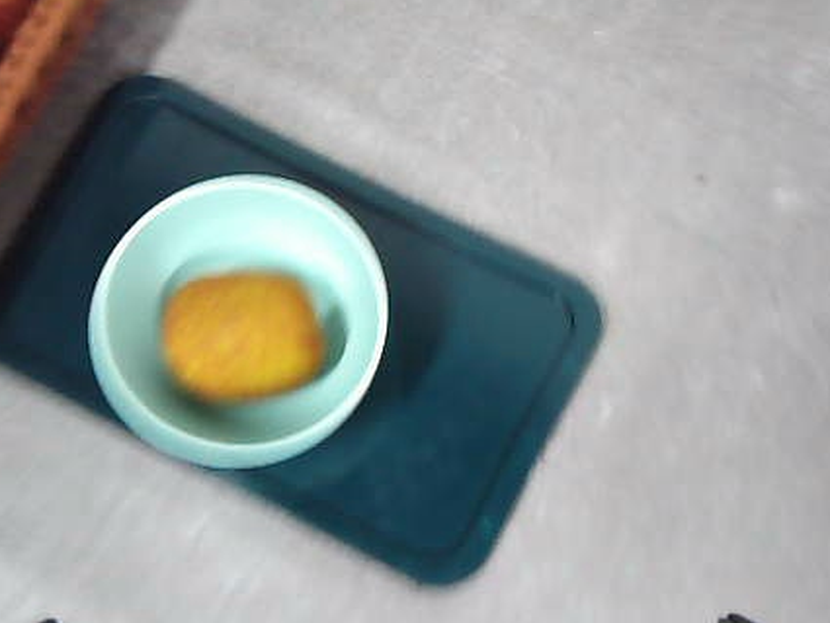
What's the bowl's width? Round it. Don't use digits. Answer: five inches
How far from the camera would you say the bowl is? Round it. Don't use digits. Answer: fifteen inches
